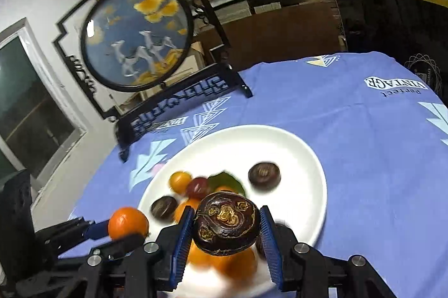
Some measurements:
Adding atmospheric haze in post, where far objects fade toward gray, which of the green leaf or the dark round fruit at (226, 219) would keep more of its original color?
the dark round fruit

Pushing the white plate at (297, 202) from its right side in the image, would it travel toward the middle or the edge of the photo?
the middle

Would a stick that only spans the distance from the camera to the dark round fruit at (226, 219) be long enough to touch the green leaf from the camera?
no

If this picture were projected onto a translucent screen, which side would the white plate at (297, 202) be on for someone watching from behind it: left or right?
left

